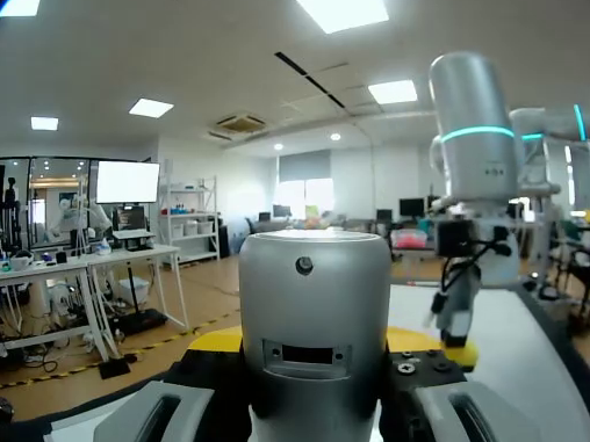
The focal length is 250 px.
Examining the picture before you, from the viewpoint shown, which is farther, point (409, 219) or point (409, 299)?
point (409, 219)

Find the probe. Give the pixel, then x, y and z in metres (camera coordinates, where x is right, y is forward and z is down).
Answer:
(315,284), at (0.005, 0.066, 0.018)

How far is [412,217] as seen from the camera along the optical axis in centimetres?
460.2

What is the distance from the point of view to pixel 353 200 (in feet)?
17.35

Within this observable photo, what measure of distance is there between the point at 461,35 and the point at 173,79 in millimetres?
3182

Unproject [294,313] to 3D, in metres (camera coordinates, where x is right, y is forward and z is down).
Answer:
(-0.001, 0.067, 0.027)

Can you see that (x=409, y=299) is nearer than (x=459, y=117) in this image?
No

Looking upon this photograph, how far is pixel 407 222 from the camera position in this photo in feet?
15.37

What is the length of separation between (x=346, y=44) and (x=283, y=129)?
2.72 metres

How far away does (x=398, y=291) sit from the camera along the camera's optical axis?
653 mm

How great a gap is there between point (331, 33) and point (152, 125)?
3494mm

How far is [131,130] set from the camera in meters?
3.70

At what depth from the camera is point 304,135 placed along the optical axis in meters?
4.64

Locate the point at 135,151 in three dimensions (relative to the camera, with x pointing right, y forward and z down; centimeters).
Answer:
(-372.8, 466.3, -159.0)

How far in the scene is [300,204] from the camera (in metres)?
5.78

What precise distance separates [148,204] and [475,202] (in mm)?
5496

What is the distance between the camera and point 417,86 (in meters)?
2.62

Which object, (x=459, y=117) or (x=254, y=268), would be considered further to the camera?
(x=459, y=117)
